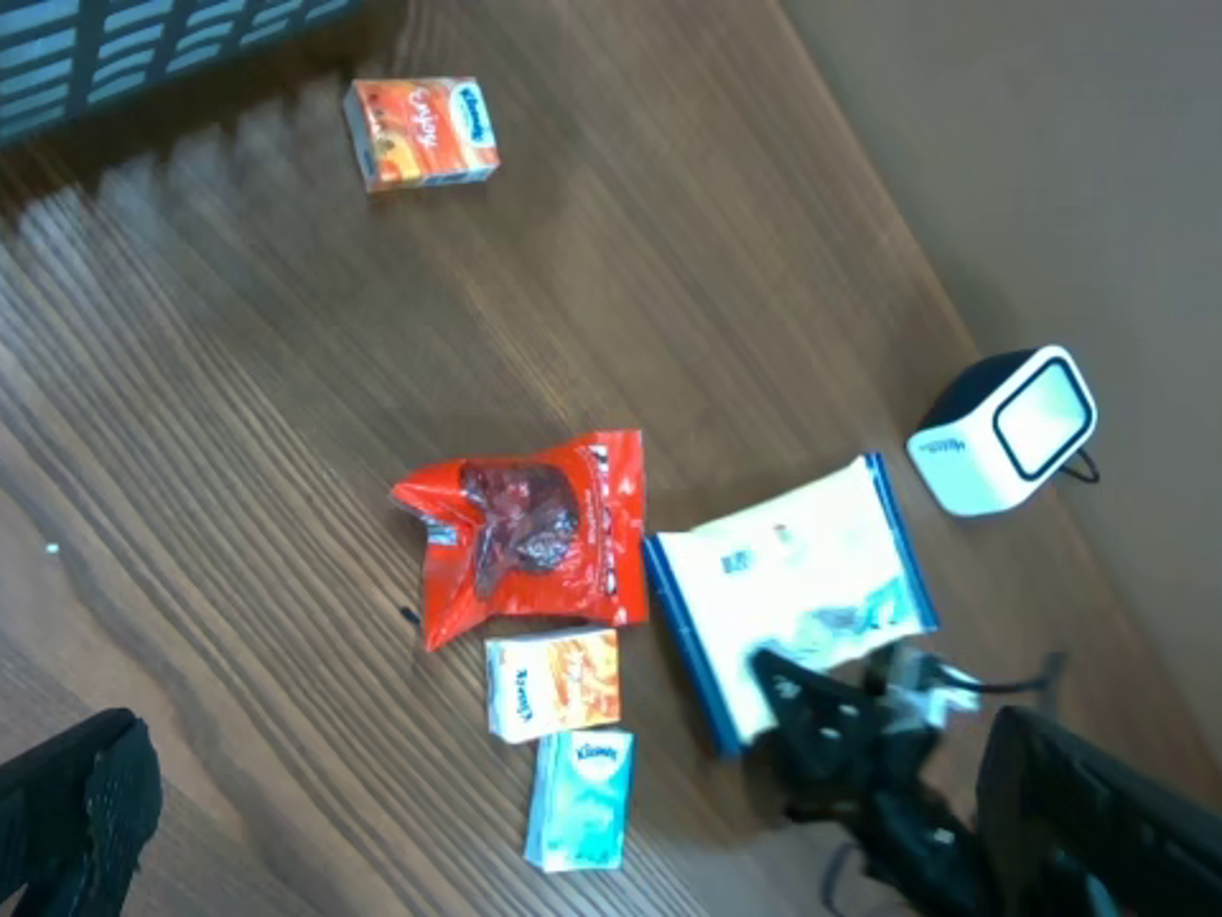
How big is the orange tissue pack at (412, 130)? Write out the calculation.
Real size ≈ 7.5 cm
Edge pixels: (352, 136), (489, 124)
Size in the image = √((489 − 352)² + (136 − 124)²) = 138 px
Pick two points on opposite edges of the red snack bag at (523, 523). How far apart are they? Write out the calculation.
Real size ≈ 8.3 cm
Edge pixels: (516, 460), (535, 612)
Size in the image = √((535 − 516)² + (612 − 460)²) = 153 px
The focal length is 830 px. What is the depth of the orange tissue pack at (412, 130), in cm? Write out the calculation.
Distance from the camera = focal length × real size / size in the image = 830 × 7.5 / 138 = 45.1 cm
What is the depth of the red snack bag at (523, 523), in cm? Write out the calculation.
Distance from the camera = focal length × real size / size in the image = 830 × 8.3 / 153 = 45.0 cm
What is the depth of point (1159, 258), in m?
0.60
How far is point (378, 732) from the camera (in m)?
0.42
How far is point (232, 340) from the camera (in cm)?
40.3
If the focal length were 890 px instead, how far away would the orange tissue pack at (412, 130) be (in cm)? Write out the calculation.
Distance from the camera = focal length × real size / size in the image = 890 × 7.5 / 138 = 48.4 cm
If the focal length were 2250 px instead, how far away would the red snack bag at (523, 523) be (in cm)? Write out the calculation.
Distance from the camera = focal length × real size / size in the image = 2250 × 8.3 / 153 = 122.1 cm
